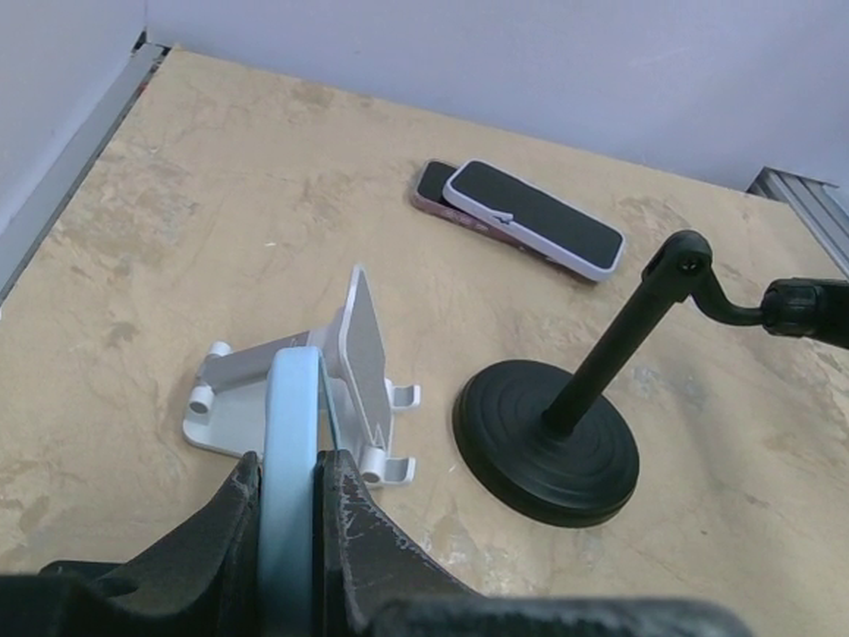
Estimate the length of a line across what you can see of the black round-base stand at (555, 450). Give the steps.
Actual size ≈ 10.9 cm
Endpoints: (465, 387), (627, 501)
Size in pixels = √((627 − 465)² + (501 − 387)²) = 198 px
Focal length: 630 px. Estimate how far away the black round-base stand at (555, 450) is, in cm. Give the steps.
Depth = focal length × actual size / size in pixels = 630 × 10.9 / 198 = 34.7 cm
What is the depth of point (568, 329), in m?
0.46
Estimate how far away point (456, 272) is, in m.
0.48
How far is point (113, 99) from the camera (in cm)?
55.1
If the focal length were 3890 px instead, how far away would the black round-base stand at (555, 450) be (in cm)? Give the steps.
Depth = focal length × actual size / size in pixels = 3890 × 10.9 / 198 = 214.1 cm
